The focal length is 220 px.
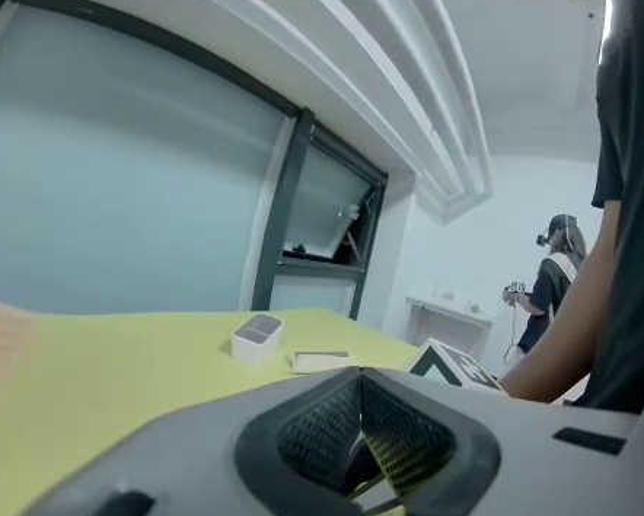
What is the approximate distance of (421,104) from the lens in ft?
3.383

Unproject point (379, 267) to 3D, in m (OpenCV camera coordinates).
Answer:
(0.471, 0.078, 1.760)

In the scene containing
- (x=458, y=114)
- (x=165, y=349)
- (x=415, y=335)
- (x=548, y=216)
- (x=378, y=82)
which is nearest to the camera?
(x=165, y=349)

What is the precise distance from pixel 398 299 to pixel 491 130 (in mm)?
2314

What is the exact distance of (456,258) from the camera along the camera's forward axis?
2.133m

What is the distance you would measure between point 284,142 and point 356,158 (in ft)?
1.762

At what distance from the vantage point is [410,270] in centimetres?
185.7

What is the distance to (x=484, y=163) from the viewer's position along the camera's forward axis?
1.381 meters

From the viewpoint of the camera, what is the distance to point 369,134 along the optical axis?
121.1 cm

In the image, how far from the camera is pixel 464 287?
205.3 cm

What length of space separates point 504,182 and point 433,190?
0.873 meters

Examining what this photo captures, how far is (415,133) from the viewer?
53.07 inches

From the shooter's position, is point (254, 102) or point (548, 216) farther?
point (548, 216)

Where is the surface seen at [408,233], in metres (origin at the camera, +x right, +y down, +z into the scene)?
(0.705, -0.201, 1.700)

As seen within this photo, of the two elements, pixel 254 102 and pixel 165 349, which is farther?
pixel 254 102

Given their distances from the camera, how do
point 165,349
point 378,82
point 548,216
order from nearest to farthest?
point 165,349 → point 378,82 → point 548,216

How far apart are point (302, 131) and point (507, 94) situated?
2.578 m

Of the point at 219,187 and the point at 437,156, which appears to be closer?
the point at 219,187

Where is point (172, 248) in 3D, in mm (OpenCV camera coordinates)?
(-672, -42, 918)

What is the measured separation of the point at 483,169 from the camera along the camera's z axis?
147.1 centimetres

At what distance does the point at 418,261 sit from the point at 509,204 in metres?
1.199

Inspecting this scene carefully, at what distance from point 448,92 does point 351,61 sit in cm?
69.2

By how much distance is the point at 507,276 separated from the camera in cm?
174.7
